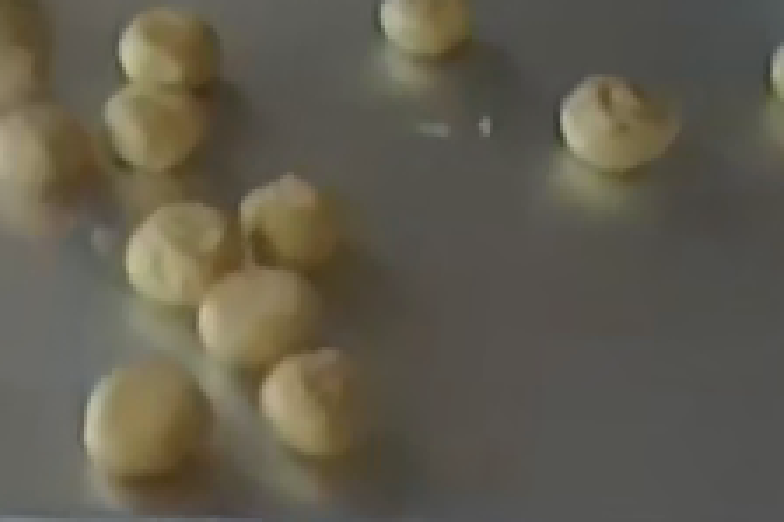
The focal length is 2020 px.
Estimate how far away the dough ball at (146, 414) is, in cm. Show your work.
Edge pixels: (82, 421), (211, 421)
Actual size ~ 4.3 cm
Size in the image = 211 - 82 = 129 px
Depth = focal length * actual size / size in the image = 2020 * 4.3 / 129 = 67.3 cm
